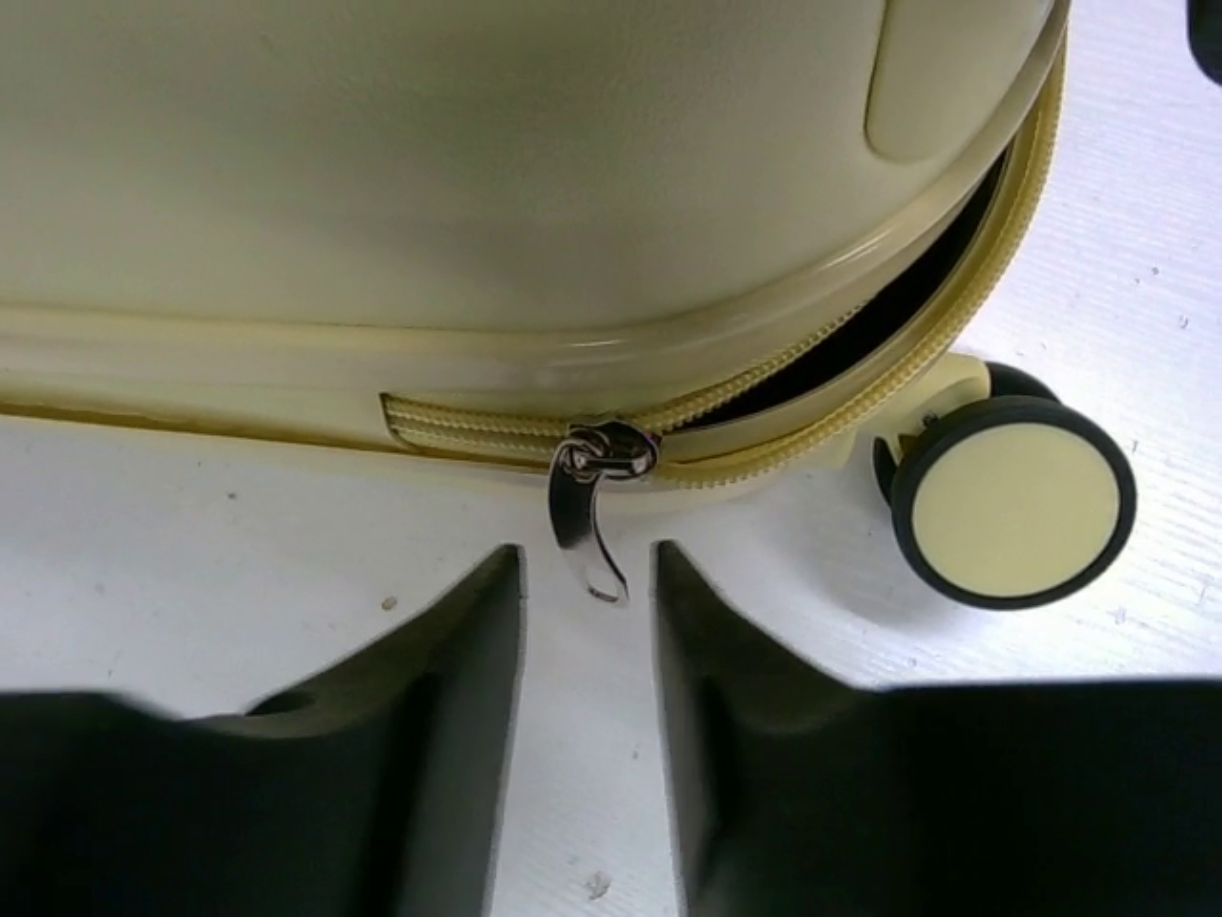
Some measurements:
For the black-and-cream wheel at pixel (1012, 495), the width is 57 mm.
